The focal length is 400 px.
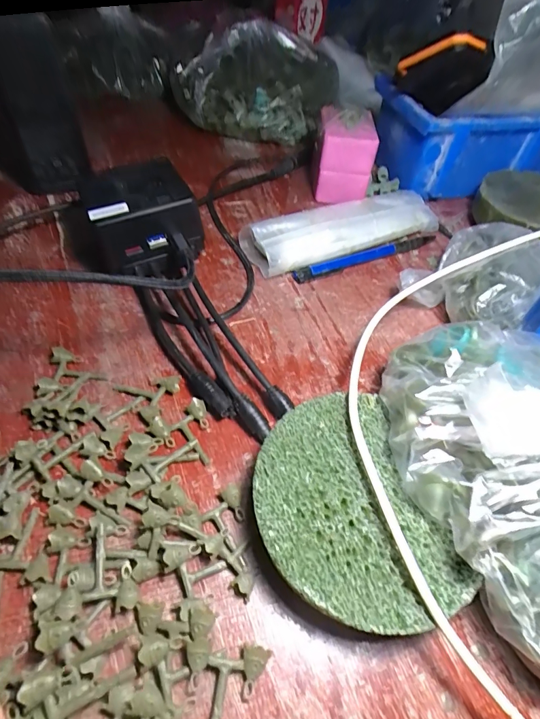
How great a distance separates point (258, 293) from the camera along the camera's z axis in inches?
12.11

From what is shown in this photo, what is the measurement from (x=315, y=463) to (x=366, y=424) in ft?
0.125

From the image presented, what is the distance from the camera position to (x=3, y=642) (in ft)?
0.543

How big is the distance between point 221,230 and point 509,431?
0.275 m

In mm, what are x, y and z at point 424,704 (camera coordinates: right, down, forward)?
(62, 138, 162)

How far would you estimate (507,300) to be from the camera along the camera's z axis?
0.854ft

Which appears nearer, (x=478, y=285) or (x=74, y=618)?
(x=74, y=618)

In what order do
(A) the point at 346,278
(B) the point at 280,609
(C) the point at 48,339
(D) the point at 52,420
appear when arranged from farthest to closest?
(A) the point at 346,278, (C) the point at 48,339, (D) the point at 52,420, (B) the point at 280,609

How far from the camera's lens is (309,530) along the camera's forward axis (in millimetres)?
176

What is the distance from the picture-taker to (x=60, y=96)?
1.132ft

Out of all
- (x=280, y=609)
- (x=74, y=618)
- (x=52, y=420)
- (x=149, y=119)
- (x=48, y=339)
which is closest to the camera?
(x=74, y=618)

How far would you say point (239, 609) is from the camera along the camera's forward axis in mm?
178

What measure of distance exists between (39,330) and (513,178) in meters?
0.435

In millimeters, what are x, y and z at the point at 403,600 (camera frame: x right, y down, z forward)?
(54, 98, 164)

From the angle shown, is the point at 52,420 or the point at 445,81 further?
the point at 445,81

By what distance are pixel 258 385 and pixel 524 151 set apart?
358mm

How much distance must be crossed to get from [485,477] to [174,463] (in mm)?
149

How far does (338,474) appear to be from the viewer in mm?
194

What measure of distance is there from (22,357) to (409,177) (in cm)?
37.4

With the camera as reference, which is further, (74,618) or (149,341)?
(149,341)

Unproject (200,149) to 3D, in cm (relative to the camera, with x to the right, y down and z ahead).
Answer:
(-7.9, -24.1, 46.3)

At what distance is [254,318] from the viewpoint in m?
0.292

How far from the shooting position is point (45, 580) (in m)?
0.174
